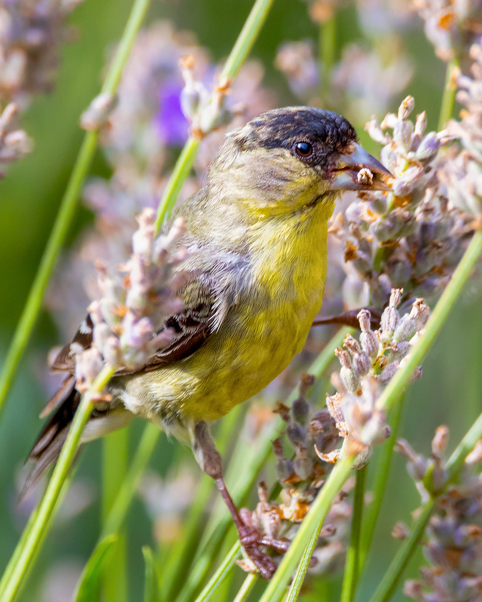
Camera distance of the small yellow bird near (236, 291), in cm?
Depth: 19.5 cm.
